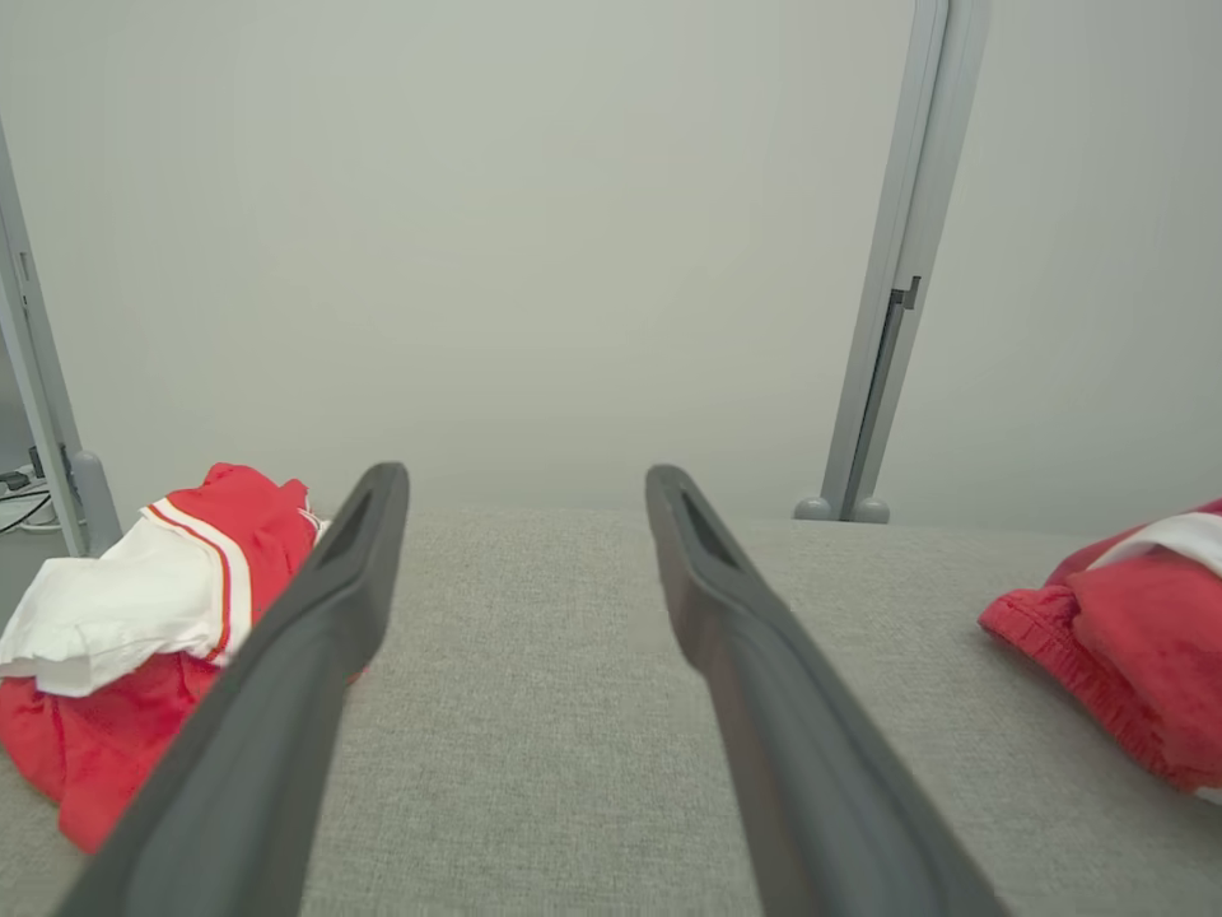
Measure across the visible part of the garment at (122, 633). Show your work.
Actual span ~ 18.5 cm
Opposite edges: (22, 773), (244, 467)
Span in the image = sqrt((244 - 22)**2 + (773 - 467)**2) = 378 px
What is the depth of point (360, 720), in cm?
27.3
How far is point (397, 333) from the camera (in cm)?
71.9
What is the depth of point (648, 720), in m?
0.271
